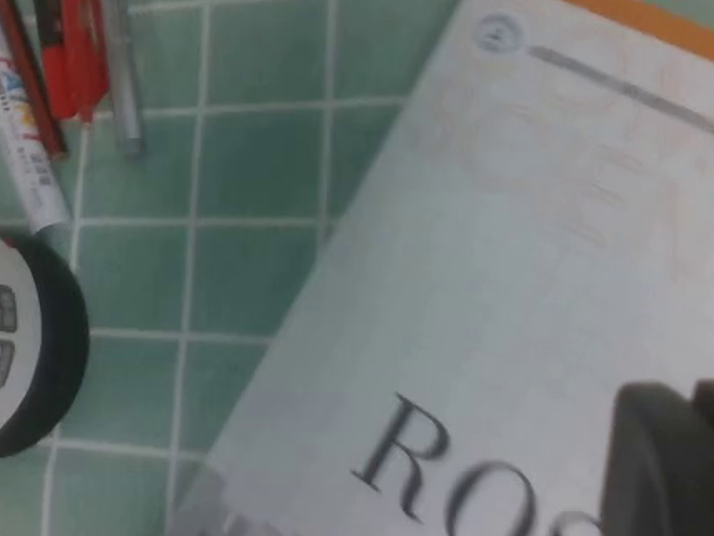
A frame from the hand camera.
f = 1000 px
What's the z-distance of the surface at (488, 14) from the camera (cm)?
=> About 30.4 centimeters
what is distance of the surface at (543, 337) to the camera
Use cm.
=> About 28.3 centimeters
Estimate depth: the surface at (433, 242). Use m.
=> About 0.298 meters
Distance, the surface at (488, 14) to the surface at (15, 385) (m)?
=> About 0.188 meters
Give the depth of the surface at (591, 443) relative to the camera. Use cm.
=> About 27.5 centimeters
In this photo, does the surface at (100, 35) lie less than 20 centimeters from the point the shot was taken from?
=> Nope
